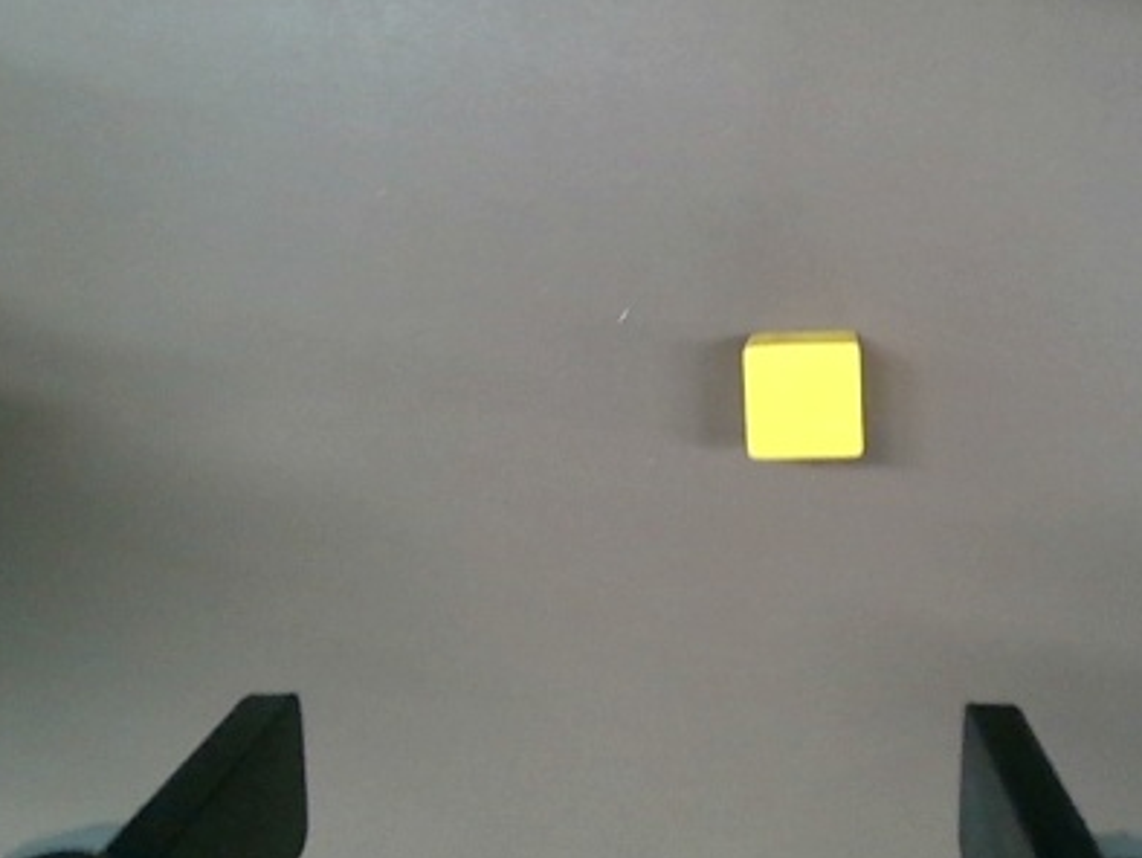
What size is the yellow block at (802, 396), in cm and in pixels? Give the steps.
Real span ≈ 5.4 cm
Edges: (802, 334), (802, 459)
Apparent span = 459 - 334 = 125 px
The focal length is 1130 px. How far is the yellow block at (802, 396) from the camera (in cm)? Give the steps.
Depth = focal length · real span / apparent span = 1130 · 5.4 / 125 = 48.8 cm
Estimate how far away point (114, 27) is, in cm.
54.5
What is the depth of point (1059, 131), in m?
0.504
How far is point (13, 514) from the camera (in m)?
0.579
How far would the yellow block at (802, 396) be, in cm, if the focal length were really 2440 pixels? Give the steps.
Depth = focal length · real span / apparent span = 2440 · 5.4 / 125 = 105.4 cm
